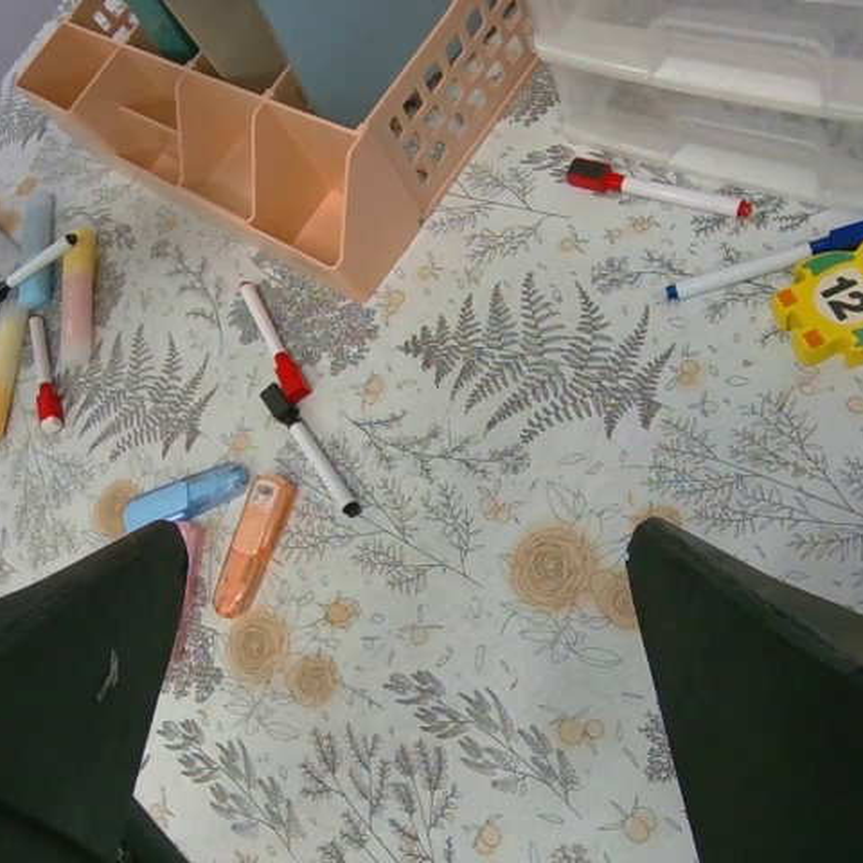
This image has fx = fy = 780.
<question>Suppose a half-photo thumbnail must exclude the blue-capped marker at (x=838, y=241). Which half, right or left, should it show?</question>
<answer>left</answer>
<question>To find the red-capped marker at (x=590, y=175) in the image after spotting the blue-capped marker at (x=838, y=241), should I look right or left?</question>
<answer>left</answer>
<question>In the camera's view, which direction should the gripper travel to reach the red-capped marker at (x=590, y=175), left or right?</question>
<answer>right</answer>
